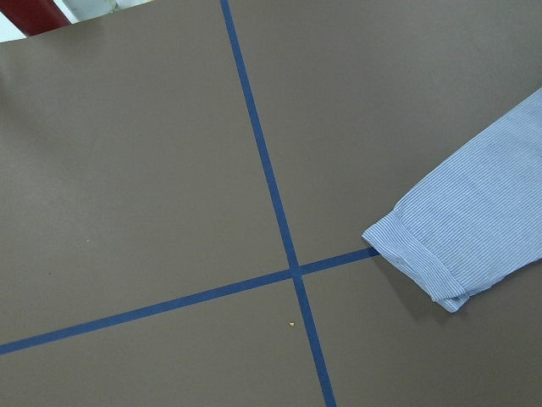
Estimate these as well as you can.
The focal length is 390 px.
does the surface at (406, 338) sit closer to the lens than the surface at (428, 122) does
Yes
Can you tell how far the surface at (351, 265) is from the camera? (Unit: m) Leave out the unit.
0.416
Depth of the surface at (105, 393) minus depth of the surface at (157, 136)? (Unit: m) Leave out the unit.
-0.074
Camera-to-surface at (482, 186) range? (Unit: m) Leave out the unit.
0.423
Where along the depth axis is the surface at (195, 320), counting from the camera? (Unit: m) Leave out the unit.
0.414
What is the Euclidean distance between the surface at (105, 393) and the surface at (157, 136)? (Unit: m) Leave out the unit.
0.286
